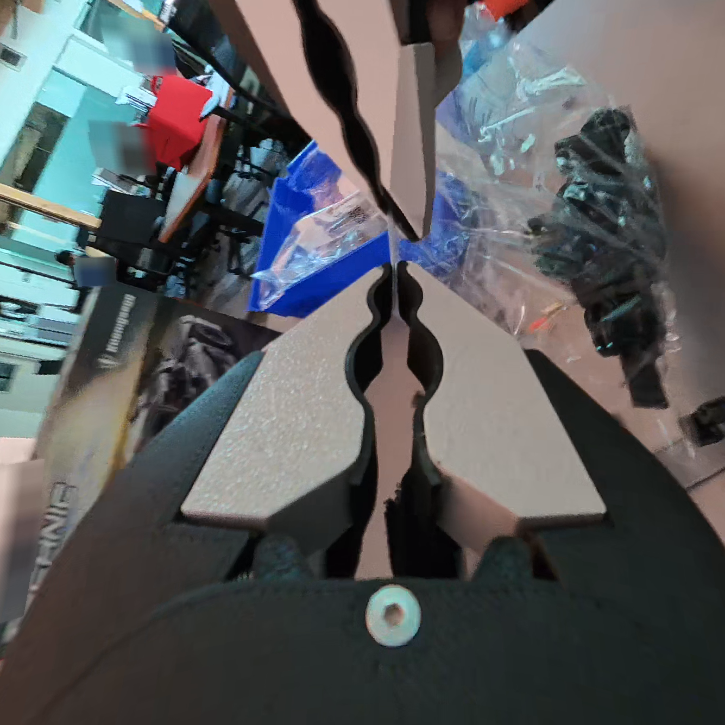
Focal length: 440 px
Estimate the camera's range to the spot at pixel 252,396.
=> approximately 87 millimeters
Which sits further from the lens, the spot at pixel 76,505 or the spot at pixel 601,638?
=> the spot at pixel 76,505
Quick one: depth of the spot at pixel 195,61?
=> approximately 3489 millimeters
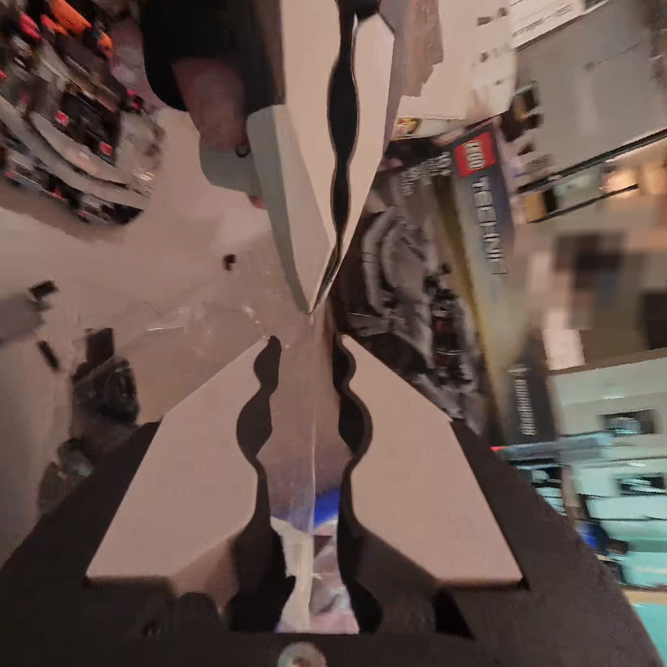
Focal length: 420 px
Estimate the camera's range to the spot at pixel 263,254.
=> approximately 523 millimeters
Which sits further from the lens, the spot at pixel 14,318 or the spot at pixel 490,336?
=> the spot at pixel 490,336
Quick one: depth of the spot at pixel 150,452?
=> approximately 81 millimeters
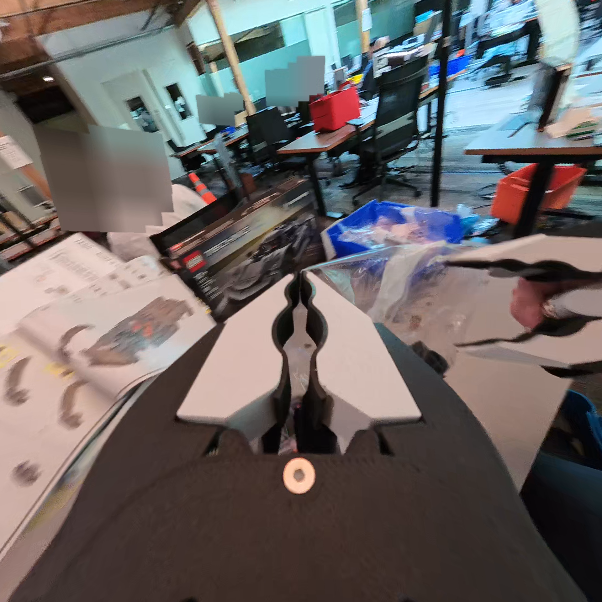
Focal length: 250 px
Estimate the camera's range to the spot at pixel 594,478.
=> approximately 462 millimeters
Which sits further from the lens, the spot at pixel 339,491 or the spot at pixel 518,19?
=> the spot at pixel 518,19
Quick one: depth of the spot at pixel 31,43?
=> approximately 4736 millimeters
